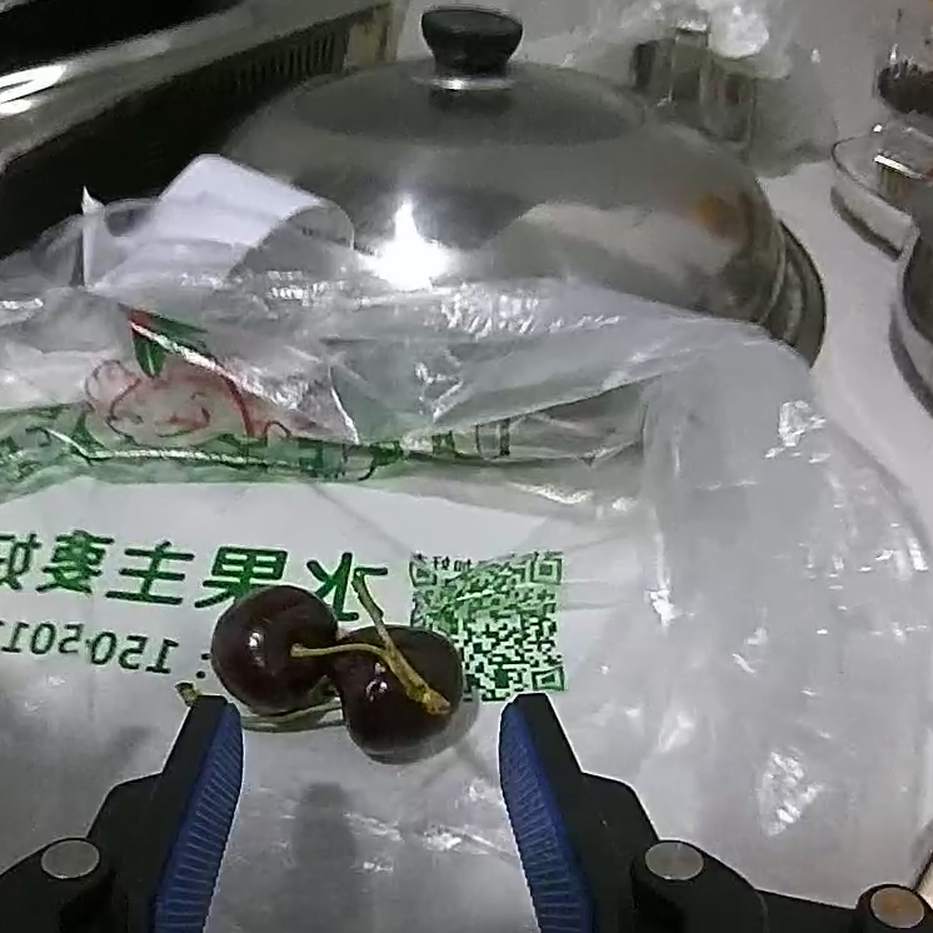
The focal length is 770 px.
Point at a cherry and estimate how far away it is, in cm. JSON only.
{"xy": [252, 655], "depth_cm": 16.3}
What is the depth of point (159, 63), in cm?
32.1
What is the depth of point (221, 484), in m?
0.227
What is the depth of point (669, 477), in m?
0.165
